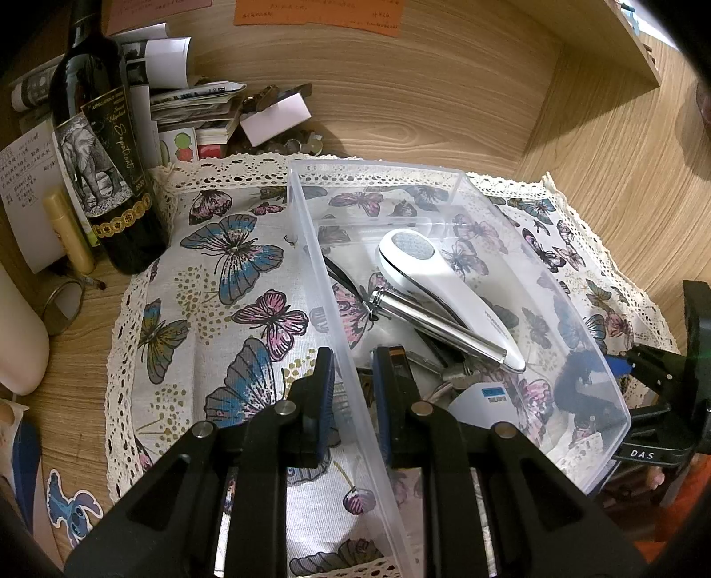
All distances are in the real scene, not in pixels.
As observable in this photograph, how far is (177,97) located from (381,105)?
26.8 centimetres

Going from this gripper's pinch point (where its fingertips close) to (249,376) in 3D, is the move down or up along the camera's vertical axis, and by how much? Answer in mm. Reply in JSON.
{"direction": "down", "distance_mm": 20}

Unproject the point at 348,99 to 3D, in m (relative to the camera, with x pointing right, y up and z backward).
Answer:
(-0.009, 0.253, -0.306)

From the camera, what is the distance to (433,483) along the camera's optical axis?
0.05 m

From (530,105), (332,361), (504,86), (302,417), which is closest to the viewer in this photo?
(302,417)

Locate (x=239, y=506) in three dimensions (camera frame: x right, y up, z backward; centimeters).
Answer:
(-2.5, -4.7, -4.0)

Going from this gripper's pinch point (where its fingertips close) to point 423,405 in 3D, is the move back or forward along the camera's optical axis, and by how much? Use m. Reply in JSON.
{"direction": "back", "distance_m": 0.054}

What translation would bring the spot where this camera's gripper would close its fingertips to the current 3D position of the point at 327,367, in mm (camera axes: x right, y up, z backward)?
(-10, 4, 30)

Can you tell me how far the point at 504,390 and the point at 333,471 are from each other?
0.346ft

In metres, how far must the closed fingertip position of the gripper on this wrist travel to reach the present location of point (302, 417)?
0.06

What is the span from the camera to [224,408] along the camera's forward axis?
13.5 cm

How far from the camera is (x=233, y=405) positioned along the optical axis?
138 mm

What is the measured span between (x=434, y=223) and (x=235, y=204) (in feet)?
0.66

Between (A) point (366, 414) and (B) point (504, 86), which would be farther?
(B) point (504, 86)

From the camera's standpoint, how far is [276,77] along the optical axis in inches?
10.07

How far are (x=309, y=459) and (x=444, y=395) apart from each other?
0.11m

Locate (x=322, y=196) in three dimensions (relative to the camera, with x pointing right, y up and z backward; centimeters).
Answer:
(-2.7, 7.4, -21.2)

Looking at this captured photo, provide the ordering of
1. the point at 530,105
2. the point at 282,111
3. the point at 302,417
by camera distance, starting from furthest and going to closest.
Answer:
the point at 530,105
the point at 282,111
the point at 302,417

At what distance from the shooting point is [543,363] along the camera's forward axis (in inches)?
7.36

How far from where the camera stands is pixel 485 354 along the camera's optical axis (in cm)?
16.2

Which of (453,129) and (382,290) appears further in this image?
(453,129)

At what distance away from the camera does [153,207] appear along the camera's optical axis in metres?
0.19

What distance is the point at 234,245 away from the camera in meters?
0.22

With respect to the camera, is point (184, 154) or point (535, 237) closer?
point (184, 154)

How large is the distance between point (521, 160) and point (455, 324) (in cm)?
47.1

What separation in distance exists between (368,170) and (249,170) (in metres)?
0.13

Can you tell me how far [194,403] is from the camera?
0.430ft
